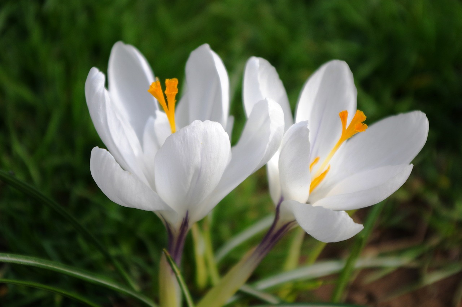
1. Would a ruler show the white crocus flower seen at x=170, y=143 as wider than 10 centimetres? Write 1 for yes and 0 for no.
0
2. the green leaf seen at x=326, y=270 how wide
(Unit: cm)
Around 0.6 centimetres
3. Of the white crocus flower seen at x=170, y=143 and the green stem seen at x=210, y=253, which lies nearer to the camera?
The white crocus flower
4. Give the depth of the outer white petal seen at x=250, y=149 relative to the camera. (Unit: cm)
Around 19.6 centimetres
